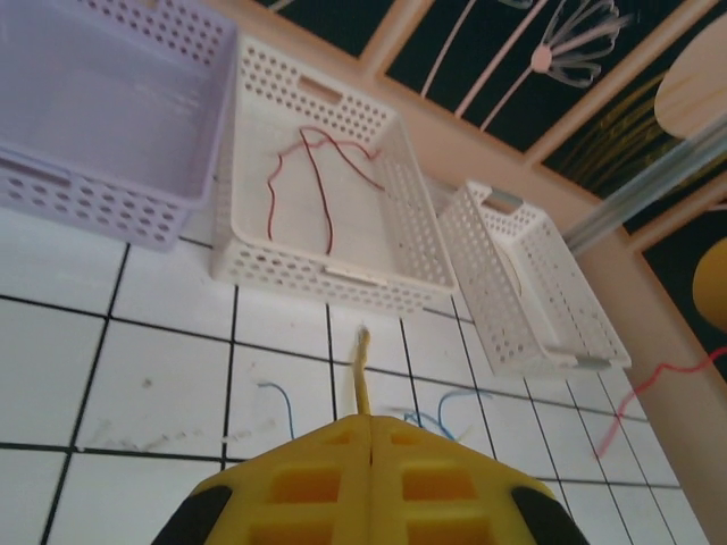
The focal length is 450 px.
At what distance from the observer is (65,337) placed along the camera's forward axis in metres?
0.321

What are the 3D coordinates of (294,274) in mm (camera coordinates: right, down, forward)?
(-62, -1, 420)

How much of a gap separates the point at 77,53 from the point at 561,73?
64.5 cm

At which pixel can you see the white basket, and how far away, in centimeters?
(341, 273), 41.3 centimeters

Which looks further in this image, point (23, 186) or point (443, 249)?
point (443, 249)

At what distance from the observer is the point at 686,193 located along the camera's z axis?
2.710 feet

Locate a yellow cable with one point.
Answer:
(359,372)

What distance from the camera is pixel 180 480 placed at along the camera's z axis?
1.015 ft

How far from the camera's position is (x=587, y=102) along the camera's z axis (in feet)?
2.370

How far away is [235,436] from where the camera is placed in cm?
34.8

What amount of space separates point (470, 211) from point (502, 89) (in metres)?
0.207

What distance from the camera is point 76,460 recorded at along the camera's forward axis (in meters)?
0.284

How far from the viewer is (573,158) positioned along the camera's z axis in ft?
2.671

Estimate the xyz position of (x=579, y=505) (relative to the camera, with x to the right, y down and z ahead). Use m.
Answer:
(0.255, 0.269, 0.519)

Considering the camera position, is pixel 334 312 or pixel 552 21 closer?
pixel 334 312

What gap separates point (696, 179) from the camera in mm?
817

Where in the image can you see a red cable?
(273,201)

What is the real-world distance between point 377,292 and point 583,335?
392mm

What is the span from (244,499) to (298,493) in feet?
0.045

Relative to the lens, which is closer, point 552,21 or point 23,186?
point 23,186
